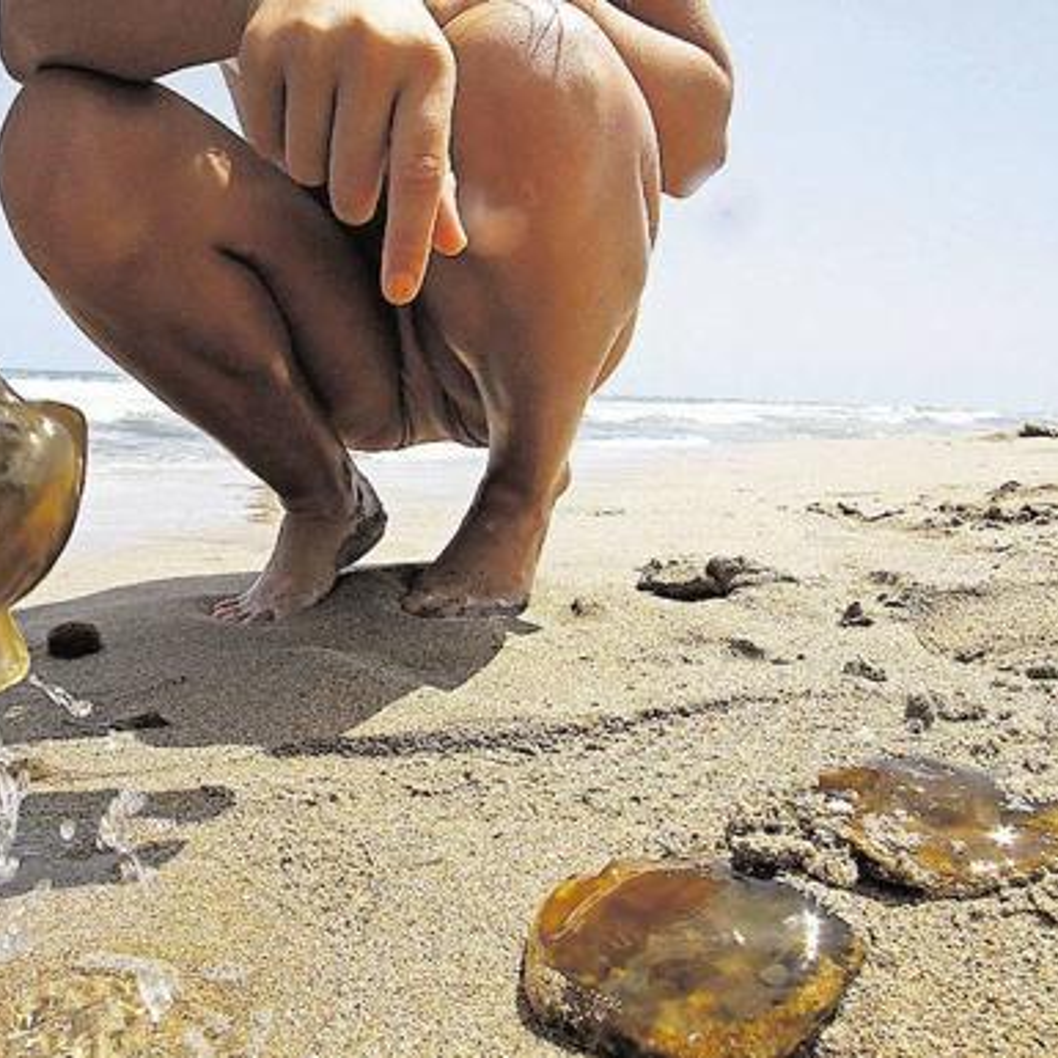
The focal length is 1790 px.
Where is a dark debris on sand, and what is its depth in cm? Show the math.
Pixel: (704, 578)
Edges: (638, 581), (792, 578)
Size in pixels = sqrt((792 - 638)^2 + (581 - 578)^2) = 154 px
True size: about 11.7 cm
Distance = focal length * true size / size in pixels = 1790 * 11.7 / 154 = 136.0 cm
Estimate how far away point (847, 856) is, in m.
0.839
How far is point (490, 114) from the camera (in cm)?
117.1
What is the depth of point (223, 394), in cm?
131.4
